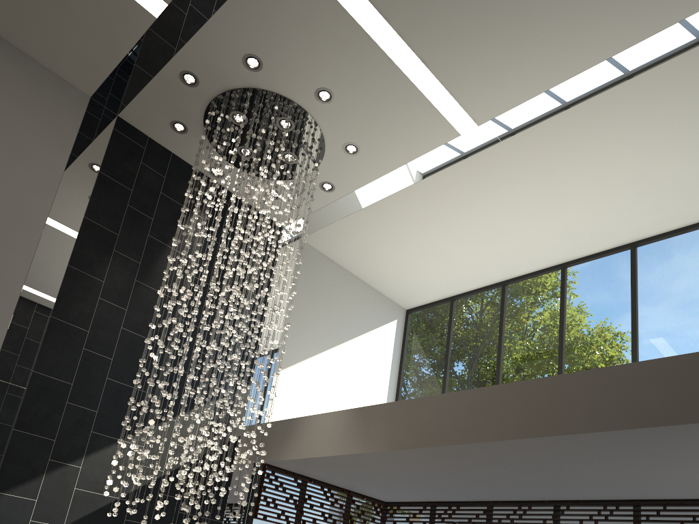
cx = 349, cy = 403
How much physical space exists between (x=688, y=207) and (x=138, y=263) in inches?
235

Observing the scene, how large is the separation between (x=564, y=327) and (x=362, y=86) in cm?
378

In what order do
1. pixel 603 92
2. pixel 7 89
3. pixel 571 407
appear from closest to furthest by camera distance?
pixel 571 407
pixel 603 92
pixel 7 89

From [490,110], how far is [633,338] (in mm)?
2994

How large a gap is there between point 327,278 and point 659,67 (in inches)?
180

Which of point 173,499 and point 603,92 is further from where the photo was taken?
point 173,499

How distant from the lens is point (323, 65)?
5.34 m

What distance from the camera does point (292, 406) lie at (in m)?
7.53

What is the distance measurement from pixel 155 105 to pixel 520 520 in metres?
6.08

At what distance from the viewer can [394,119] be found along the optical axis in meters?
5.81

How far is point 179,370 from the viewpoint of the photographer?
4786 millimetres

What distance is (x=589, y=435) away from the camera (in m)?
4.32

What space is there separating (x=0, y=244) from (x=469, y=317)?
5868mm

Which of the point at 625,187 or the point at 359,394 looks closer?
the point at 625,187

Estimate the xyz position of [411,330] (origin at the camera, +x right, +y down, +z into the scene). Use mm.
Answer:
(977, -1151, 9308)

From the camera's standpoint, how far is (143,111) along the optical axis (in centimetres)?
618

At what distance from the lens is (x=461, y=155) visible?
615 cm

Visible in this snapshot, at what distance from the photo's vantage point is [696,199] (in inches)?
247

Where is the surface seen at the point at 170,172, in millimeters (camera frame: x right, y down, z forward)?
(-2024, -2614, 6675)

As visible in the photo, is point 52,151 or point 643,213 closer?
point 52,151

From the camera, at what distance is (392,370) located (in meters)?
9.06

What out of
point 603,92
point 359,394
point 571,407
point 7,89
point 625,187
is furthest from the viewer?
point 359,394

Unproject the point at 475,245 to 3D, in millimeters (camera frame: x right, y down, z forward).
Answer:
(1624, -2039, 7588)
